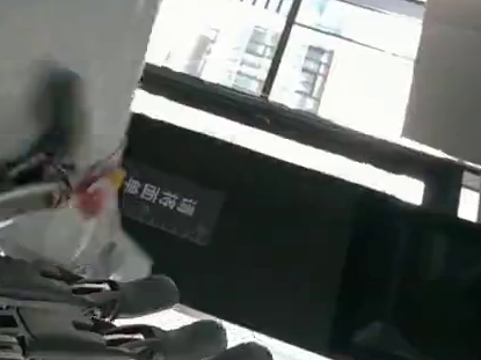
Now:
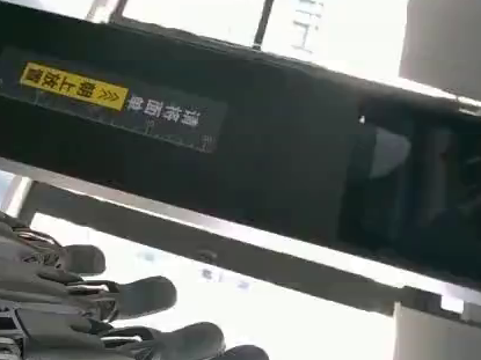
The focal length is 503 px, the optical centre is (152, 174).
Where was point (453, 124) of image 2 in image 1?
[450, 229]
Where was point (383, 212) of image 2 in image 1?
[375, 322]
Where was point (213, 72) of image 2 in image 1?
[214, 160]
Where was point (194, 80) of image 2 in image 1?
[193, 167]
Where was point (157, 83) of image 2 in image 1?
[156, 167]
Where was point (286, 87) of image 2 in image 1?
[286, 182]
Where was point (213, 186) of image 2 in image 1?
[205, 280]
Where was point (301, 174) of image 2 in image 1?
[295, 274]
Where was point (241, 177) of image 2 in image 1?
[234, 273]
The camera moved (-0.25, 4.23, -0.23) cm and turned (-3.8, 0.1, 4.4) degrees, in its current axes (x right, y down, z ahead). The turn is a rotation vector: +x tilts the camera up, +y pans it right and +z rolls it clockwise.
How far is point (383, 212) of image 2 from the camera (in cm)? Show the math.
Same point in image 1: (375, 322)
Lens distortion: small
Without the rotation = (375, 322) rotated by (3.8, -0.1, -4.4) degrees = (380, 269)
Shift in y = 269 - 212 = 57 px
Pixels from centre = 269 - 174 = 95 px
Depth = (focal length * move down - pixels from centre * move ahead) / shift = (503 * 4.23 - 95 * (-0.23)) / 57 = (2127.69 - (-21.85)) / 57 = 2149.54 / 57 = 37.7 cm
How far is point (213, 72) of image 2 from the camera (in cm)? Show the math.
Same point in image 1: (214, 160)
Lens distortion: small
Without the rotation = (214, 160) rotated by (3.8, -0.1, -4.4) degrees = (211, 122)
Shift in y = 122 - 72 = 50 px
Pixels from centre = 122 - 174 = -52 px
Depth = (focal length * move down - pixels from centre * move ahead) / shift = (503 * 4.23 - (-52) * (-0.23)) / 50 = (2127.69 - 11.96) / 50 = 2115.73 / 50 = 42.3 cm
